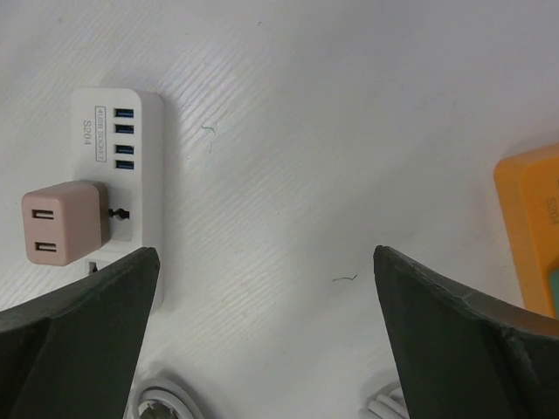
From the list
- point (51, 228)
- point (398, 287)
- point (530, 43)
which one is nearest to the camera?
point (398, 287)

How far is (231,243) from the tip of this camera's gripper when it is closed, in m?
0.117

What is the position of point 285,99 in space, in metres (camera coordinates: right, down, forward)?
(0.003, -0.070, 0.240)

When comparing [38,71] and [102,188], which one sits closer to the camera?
[102,188]

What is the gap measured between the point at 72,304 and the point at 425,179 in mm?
211

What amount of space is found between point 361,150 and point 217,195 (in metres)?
0.099

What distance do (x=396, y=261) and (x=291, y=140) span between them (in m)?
0.138

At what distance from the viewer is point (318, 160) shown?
245mm

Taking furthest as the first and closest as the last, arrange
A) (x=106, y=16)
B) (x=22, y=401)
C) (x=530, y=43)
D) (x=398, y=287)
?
(x=106, y=16) > (x=530, y=43) > (x=398, y=287) > (x=22, y=401)

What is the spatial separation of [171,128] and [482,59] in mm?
196

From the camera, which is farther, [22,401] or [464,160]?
[464,160]

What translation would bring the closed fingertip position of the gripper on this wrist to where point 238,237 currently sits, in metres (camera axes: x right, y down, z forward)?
(-0.022, 0.002, 0.112)

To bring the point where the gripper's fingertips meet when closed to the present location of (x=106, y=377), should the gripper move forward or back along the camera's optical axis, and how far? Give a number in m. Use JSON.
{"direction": "back", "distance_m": 0.047}

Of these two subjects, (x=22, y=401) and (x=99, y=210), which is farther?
(x=99, y=210)

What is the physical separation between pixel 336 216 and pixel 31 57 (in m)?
0.237

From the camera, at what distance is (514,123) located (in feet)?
0.745

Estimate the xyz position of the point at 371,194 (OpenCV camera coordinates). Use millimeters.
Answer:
(59, -10, 245)

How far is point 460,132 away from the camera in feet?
0.759

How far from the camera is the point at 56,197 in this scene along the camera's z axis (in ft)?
0.626

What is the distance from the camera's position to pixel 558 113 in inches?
8.79

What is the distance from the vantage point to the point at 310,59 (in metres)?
0.234

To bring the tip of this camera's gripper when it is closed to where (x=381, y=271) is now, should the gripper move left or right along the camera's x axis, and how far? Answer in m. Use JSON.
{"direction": "right", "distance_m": 0.044}

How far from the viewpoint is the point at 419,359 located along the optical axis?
0.106 meters

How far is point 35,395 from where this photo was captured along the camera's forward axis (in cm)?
7.1

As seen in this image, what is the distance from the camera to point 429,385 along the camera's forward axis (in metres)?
0.099

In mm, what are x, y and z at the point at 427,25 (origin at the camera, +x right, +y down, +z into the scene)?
(86, -108, 223)

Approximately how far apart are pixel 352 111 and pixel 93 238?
175 mm
